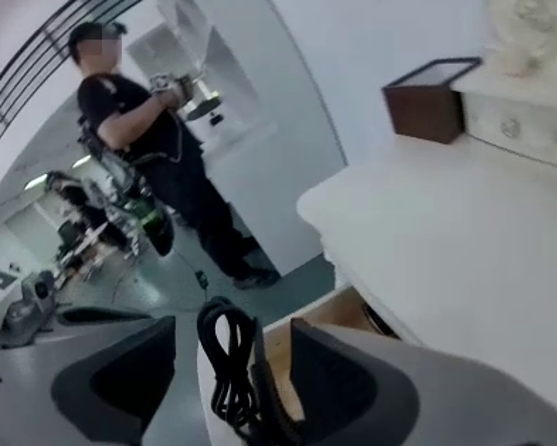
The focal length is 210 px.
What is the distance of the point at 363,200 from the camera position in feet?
1.026

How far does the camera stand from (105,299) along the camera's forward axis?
1.913m

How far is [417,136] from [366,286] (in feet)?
1.004

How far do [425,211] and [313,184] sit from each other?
827mm

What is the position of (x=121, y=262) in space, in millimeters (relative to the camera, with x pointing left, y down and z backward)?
(2163, 581, -2458)

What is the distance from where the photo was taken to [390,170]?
13.06 inches

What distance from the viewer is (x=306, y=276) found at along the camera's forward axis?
1212 mm

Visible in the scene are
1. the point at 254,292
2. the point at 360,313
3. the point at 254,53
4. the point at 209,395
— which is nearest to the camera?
the point at 209,395

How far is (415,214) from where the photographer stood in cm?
25.1

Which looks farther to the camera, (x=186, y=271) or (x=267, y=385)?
(x=186, y=271)

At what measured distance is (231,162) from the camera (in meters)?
0.861

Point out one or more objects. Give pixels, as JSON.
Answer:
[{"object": "cord", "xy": [240, 394]}]

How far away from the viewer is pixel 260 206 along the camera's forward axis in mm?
1005

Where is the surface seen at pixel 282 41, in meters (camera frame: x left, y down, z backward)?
(-0.047, -0.713, -0.702)

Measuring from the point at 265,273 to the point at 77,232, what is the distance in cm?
325.8

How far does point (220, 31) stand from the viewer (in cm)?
60.9

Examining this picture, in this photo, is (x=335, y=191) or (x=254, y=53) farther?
(x=254, y=53)

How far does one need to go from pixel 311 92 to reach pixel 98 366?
1.016 metres
